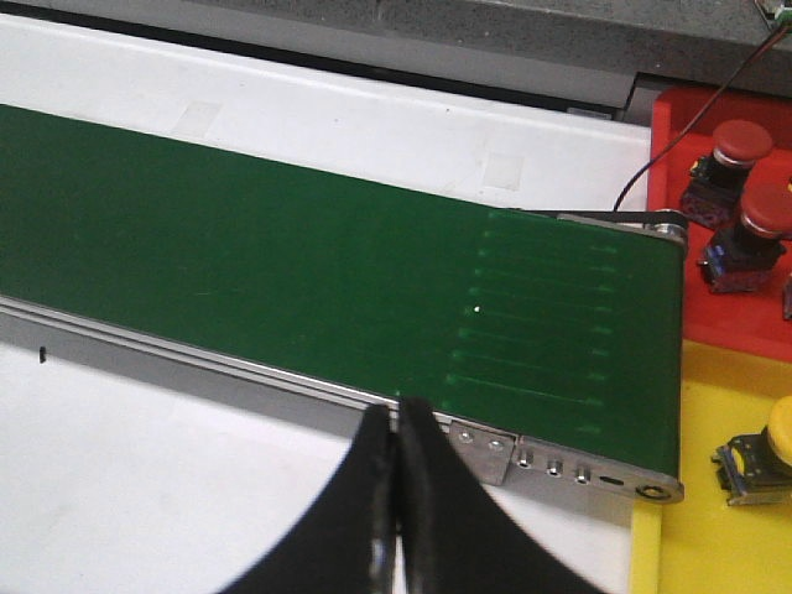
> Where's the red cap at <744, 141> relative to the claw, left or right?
right
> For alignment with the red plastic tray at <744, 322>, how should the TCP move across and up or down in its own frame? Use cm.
right by 23.3 cm, down by 10.0 cm
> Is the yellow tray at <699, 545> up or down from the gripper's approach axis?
down
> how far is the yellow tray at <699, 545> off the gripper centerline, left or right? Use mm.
right by 164 mm
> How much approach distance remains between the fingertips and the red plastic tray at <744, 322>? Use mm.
approximately 284 mm
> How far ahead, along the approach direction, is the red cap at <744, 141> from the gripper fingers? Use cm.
approximately 32.2 cm
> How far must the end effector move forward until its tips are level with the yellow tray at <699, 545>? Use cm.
approximately 16.7 cm
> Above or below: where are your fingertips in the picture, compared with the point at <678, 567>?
above
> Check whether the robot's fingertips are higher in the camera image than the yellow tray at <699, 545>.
yes
